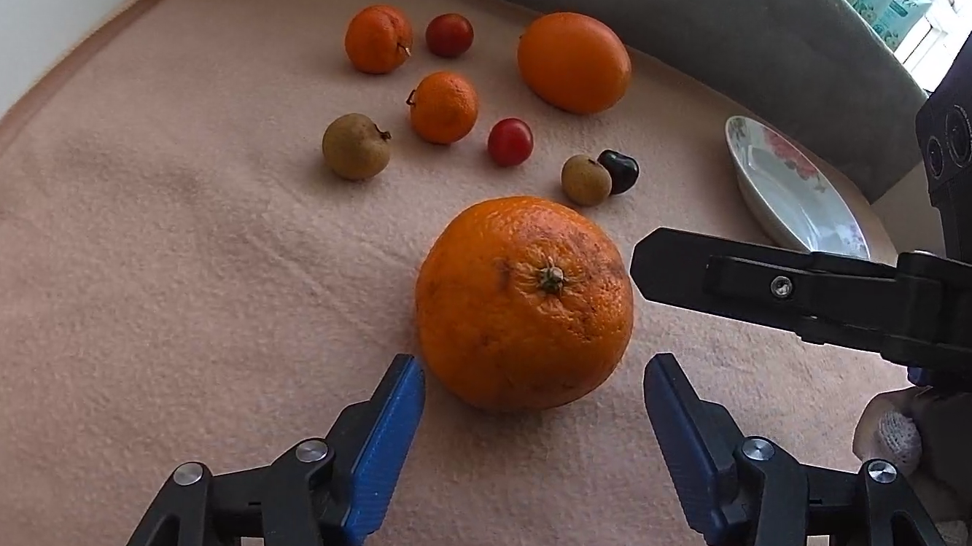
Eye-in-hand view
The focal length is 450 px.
Q1. With pixel columns counted from the left edge, is the grey cushion seen at [696, 6]'s column minus the centre column negative or positive?
A1. Positive

Q2. With the camera turning leftward, would whatever is at the centre of the current view leave the shot later or earlier than the white flowered plate seen at [801, 211]?
A2. Later

Q3. Would tapping the white flowered plate seen at [801, 211] from the right move it closer to the middle of the image?
A3. Yes

